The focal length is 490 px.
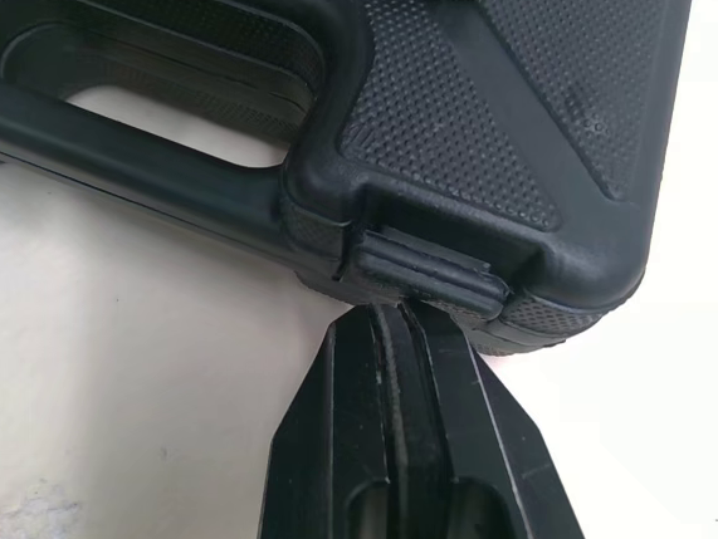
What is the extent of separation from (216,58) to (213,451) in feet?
0.292

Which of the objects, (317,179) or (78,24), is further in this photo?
(78,24)

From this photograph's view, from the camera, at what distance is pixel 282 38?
9.8 centimetres

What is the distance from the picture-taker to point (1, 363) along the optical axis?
112 mm

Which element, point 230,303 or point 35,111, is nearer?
point 35,111

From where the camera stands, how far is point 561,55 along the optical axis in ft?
0.311

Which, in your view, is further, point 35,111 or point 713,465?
point 713,465

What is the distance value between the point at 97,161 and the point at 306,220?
1.76 inches

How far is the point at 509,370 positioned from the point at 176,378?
0.269 ft

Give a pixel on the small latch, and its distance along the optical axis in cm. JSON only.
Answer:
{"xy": [434, 269], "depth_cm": 8.9}

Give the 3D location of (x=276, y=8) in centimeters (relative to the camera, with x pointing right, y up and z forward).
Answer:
(-1.6, 5.0, 9.2)

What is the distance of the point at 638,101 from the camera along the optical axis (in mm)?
94

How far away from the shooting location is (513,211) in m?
0.083

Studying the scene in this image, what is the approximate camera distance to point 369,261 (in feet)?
0.291

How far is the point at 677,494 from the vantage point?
123 millimetres

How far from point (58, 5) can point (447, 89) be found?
0.087 meters

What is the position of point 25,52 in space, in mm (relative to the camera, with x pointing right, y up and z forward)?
(-77, 50, 112)

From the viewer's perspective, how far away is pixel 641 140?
3.59 inches
